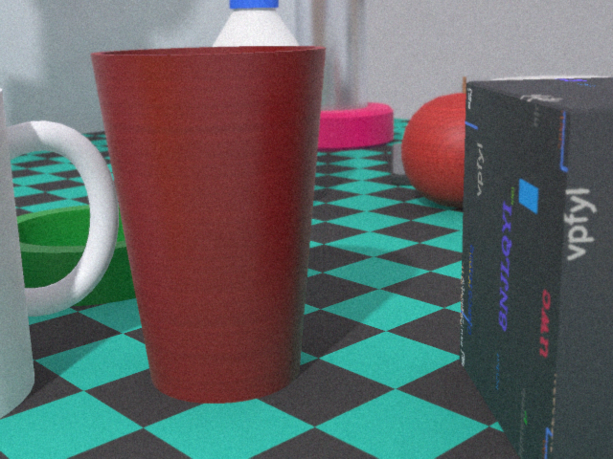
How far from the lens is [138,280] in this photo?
0.849 ft

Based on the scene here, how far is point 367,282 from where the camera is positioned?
375 millimetres

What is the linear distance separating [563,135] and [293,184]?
0.296 ft

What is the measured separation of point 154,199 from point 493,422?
0.393ft

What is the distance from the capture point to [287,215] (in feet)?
0.82

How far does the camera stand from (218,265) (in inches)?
9.59

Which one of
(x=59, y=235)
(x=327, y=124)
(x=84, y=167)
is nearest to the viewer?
(x=84, y=167)

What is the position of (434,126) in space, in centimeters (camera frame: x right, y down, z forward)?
(7.6, -6.1, 48.7)

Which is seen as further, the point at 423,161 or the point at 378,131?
the point at 378,131

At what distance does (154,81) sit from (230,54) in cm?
2.2

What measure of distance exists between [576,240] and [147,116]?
0.395ft

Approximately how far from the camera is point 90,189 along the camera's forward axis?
28.9cm

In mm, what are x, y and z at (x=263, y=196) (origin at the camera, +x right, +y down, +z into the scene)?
(-13, -10, 241)

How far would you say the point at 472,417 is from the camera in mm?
247

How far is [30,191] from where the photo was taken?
601mm

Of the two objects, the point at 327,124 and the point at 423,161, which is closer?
the point at 423,161

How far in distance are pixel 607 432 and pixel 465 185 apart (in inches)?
3.86

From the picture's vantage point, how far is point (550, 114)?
18.9cm

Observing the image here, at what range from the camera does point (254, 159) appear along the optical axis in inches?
9.28

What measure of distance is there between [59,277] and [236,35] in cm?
20.3

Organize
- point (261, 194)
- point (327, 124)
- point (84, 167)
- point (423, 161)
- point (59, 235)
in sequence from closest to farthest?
1. point (261, 194)
2. point (84, 167)
3. point (59, 235)
4. point (423, 161)
5. point (327, 124)

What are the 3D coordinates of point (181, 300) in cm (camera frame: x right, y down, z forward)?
(-3.8, 2.2, 24.9)

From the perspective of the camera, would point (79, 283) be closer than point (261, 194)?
No
